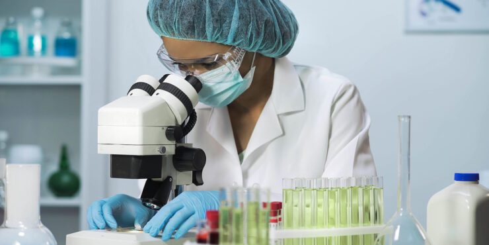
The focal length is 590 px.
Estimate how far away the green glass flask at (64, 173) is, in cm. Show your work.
Endpoints: (60, 147), (78, 193)
True size ≈ 23.7 cm
Size in the image = sqrt((78 - 60)^2 + (193 - 147)^2) = 49 px
Distance from the camera = focal length * true size / size in the image = 590 * 23.7 / 49 = 285.4 cm
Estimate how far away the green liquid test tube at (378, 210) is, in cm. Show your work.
Endpoints: (378, 176), (379, 244)
True size ≈ 12.7 cm
Size in the image = sqrt((379 - 378)^2 + (244 - 176)^2) = 68 px
Distance from the camera = focal length * true size / size in the image = 590 * 12.7 / 68 = 110.2 cm
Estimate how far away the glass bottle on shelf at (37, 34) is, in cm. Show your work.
Endpoints: (37, 6), (37, 56)
True size ≈ 24.5 cm
Size in the image = 56 - 6 = 50 px
Distance from the camera = focal length * true size / size in the image = 590 * 24.5 / 50 = 289.1 cm
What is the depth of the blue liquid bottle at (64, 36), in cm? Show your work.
Endpoints: (66, 19), (66, 57)
True size ≈ 18.3 cm
Size in the image = 57 - 19 = 38 px
Distance from the camera = focal length * true size / size in the image = 590 * 18.3 / 38 = 284.1 cm
